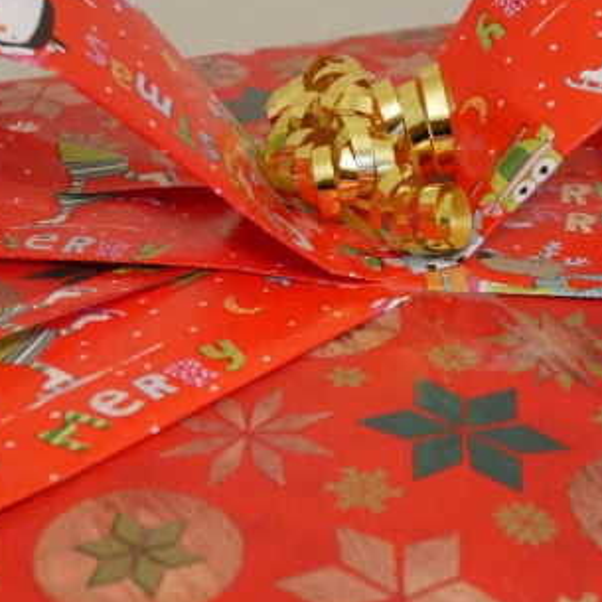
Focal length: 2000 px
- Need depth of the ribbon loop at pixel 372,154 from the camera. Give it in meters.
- 0.410 meters.
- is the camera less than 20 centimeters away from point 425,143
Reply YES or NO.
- NO.
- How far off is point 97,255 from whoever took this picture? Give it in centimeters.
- 39.9 centimeters.
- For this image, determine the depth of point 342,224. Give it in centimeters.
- 41.9 centimeters.
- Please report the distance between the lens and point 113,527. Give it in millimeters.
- 333 millimeters.
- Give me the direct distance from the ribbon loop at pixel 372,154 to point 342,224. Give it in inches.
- 0.7 inches.
